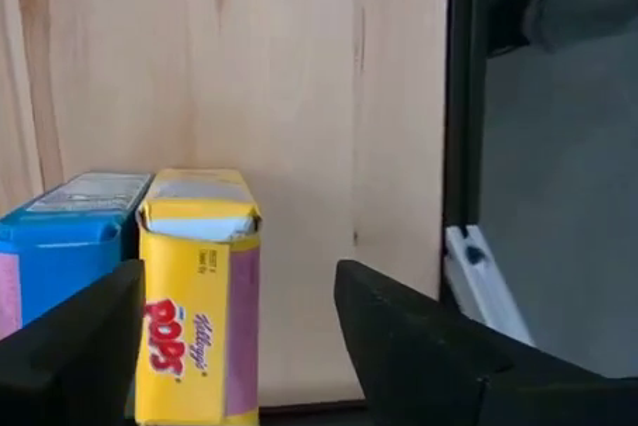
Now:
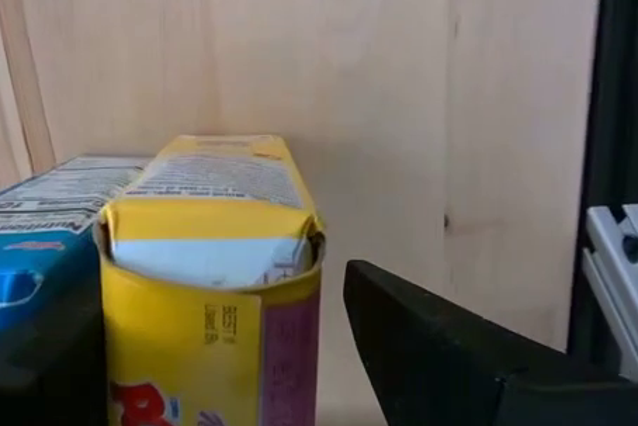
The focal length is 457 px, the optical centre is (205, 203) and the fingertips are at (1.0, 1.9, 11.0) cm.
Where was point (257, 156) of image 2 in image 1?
[223, 181]
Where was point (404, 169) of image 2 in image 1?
[324, 196]
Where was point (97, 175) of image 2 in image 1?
[113, 182]
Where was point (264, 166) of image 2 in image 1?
[228, 186]
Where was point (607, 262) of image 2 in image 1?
[457, 264]
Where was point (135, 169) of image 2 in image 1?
[140, 180]
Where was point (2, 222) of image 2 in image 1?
[69, 205]
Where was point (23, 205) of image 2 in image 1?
[74, 197]
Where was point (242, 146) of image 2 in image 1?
[212, 175]
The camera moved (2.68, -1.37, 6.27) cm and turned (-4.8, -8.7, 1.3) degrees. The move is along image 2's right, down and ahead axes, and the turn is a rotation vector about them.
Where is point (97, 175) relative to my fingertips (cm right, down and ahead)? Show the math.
In image 1: (113, 182)
Lens distortion: small
Without the rotation = (113, 182) rotated by (4.8, 8.7, -1.3) degrees = (182, 145)
Disparity in x = 182 − 97 = 85 px
Pixels from centre = 182 − 205 = -23 px
Depth = (focal length × move right − pixels from centre × move ahead) ÷ disparity = (457 × 2.68 − (-23) × 6.27) ÷ 85 = (1224.76 − (-144.21)) ÷ 85 = 1368.97 ÷ 85 = 16.1 cm
Right of the camera = (x − centre x) × depth ÷ focal length = (97 − 205) × 16.1 ÷ 457 = -3.8 cm
Down from the camera = (y − centre y) × depth ÷ focal length = (175 − 203) × 16.1 ÷ 457 = -1.0 cm
From the fingertips = (right, down, depth) − fingertips = (-3.8, -1.0, 16.1) − (1.0, 1.9, 11.0) = (-4.8, -2.9, 5.1) cm
Between the fingers? no
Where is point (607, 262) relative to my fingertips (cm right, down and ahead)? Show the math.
In image 1: (457, 264)
Lens distortion: small
Without the rotation = (457, 264) rotated by (4.8, 8.7, -1.3) degrees = (555, 223)
Disparity in x = 555 − 607 = -52 px
Pixels from centre = 555 − 205 = 350 px
Depth = (focal length × move right − pixels from centre × move ahead) ÷ disparity = (457 × 2.68 − 350 × 6.27) ÷ (-52) = (1224.76 − 2194.5) ÷ (-52) = -969.74 ÷ (-52) = 18.6 cm
Right of the camera ≈ 16.6 cm
Down from the camera ≈ 2.4 cm
From the fingertips = (right, down, depth) − fingertips = (16.6, 2.4, 18.6) − (1.0, 1.9, 11.0) = (15.6, 0.5, 7.6) cm
Between the fingers? no
